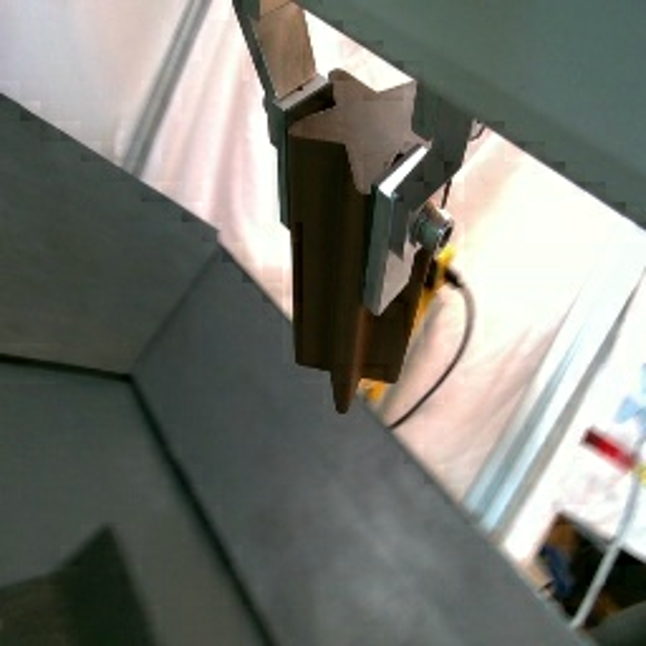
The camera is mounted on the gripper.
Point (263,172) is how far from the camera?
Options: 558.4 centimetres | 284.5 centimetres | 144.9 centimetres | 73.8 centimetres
73.8 centimetres
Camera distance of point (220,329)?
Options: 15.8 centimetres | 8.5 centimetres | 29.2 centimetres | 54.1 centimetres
54.1 centimetres
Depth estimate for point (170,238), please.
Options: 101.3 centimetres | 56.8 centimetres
56.8 centimetres
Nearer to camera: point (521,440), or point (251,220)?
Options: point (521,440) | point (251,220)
point (521,440)
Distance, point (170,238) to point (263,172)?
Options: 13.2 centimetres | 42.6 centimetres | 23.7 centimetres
23.7 centimetres
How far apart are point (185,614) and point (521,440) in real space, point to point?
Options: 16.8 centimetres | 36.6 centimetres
36.6 centimetres
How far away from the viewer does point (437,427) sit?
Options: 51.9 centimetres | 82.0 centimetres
51.9 centimetres
